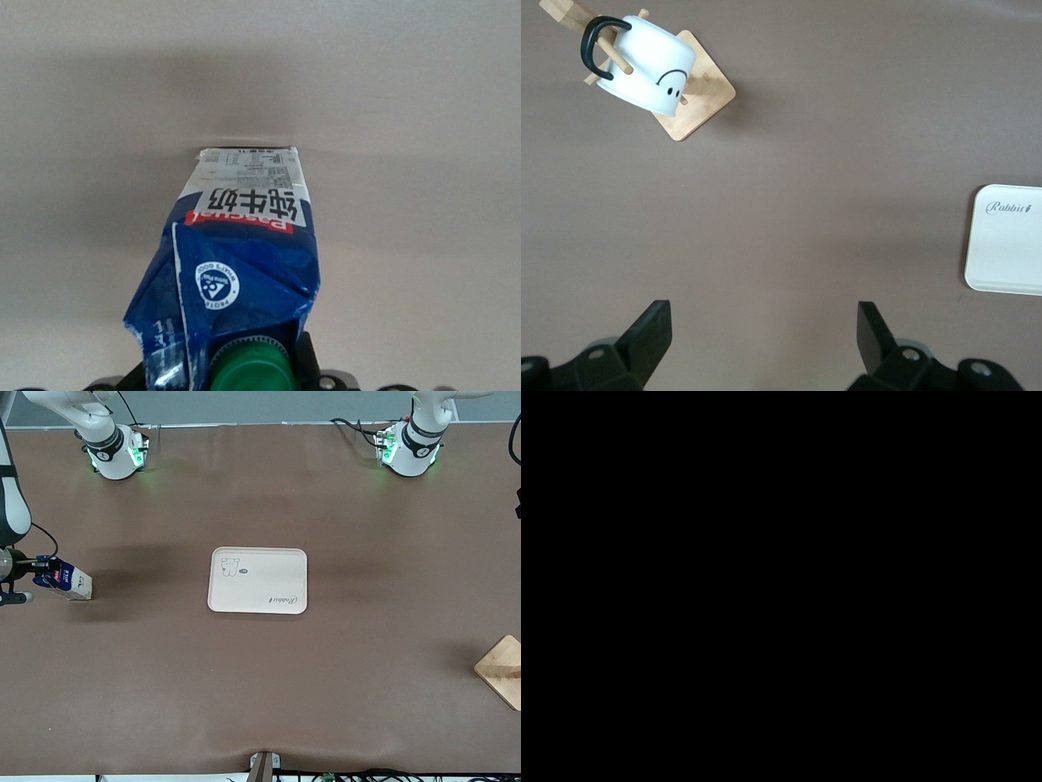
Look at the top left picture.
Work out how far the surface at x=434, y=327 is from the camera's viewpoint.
In this image, the depth of the surface at x=434, y=327 is roughly 14.7 in.
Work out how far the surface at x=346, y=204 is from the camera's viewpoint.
In this image, the depth of the surface at x=346, y=204 is roughly 12.5 in.
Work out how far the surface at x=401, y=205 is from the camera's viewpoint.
In this image, the depth of the surface at x=401, y=205 is roughly 12.5 in.
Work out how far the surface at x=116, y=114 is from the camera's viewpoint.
In this image, the depth of the surface at x=116, y=114 is roughly 11.4 in.
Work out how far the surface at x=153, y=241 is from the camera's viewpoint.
In this image, the depth of the surface at x=153, y=241 is roughly 13.2 in.
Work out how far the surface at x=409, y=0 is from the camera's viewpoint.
In this image, the depth of the surface at x=409, y=0 is roughly 10.1 in.
